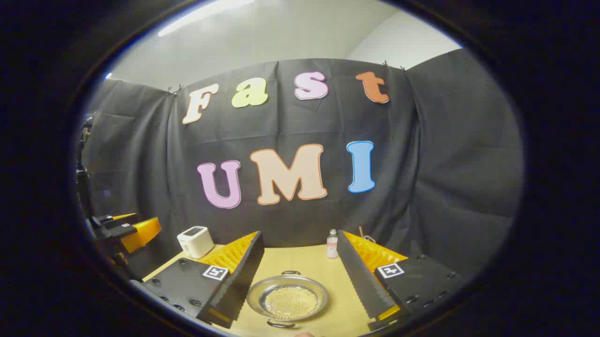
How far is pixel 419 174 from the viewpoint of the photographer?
0.701 metres

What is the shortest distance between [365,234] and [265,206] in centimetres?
62.9

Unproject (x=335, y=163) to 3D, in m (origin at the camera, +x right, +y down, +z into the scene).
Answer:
(0.186, -0.051, 0.763)

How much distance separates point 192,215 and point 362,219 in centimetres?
105.6

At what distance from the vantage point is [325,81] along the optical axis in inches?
29.20

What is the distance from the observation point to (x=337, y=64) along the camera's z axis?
73.2 centimetres

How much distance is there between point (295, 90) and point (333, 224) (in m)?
0.898

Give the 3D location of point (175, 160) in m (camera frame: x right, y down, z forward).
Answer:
(-0.793, -0.083, 0.710)

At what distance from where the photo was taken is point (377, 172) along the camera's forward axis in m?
0.770

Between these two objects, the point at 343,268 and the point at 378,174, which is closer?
the point at 343,268

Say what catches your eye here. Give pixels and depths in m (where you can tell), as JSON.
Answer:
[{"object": "pot", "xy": [287, 297]}, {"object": "table", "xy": [300, 262], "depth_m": 0.624}]

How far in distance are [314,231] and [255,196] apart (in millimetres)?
400

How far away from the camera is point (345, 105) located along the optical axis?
74.9cm

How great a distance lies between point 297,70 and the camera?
2.441 feet

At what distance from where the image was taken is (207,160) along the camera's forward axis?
2.380ft

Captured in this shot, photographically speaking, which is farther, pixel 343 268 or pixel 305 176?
pixel 305 176

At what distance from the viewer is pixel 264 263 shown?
626 millimetres
